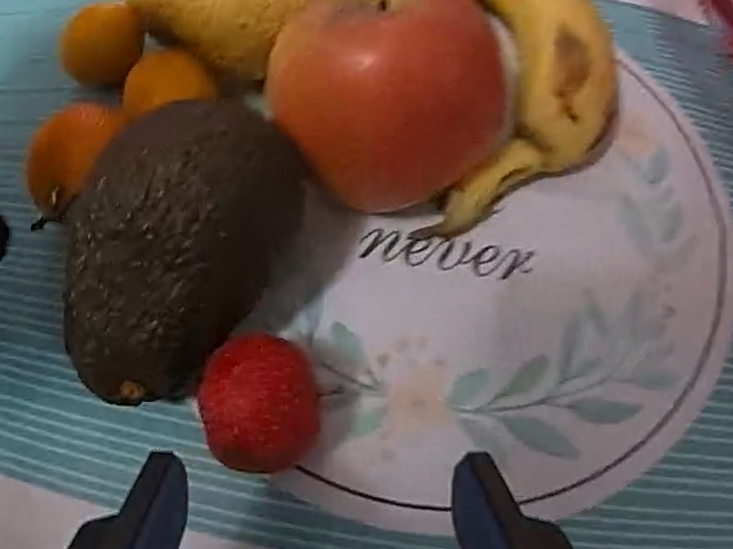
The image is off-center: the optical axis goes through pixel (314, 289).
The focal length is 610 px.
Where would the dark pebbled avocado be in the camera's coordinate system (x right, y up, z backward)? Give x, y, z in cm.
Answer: (-3.1, 1.9, -13.1)
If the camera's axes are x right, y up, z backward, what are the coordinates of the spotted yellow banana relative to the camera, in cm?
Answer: (8.0, 8.8, -17.3)
